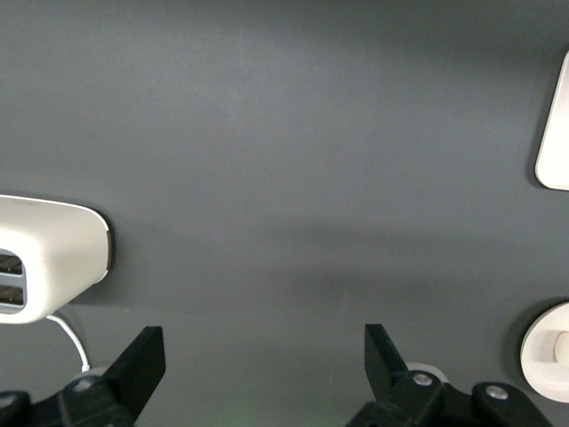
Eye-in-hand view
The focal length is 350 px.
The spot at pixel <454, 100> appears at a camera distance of 20.8 inches.
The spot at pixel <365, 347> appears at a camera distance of 5.9 inches.
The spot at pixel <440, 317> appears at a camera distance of 23.9 inches.
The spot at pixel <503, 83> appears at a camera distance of 20.5 inches.
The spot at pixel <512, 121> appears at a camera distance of 21.0 inches.
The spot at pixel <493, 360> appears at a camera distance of 24.6 inches.
